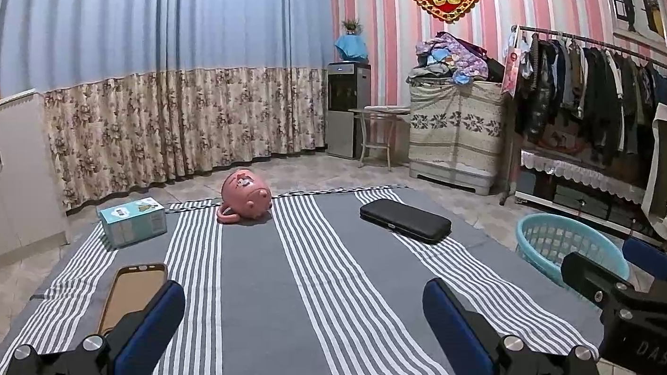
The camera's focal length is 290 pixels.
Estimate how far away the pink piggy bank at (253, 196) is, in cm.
53.5
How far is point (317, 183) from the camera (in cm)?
227.9
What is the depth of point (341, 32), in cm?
293.6
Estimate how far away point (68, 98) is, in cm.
153.7
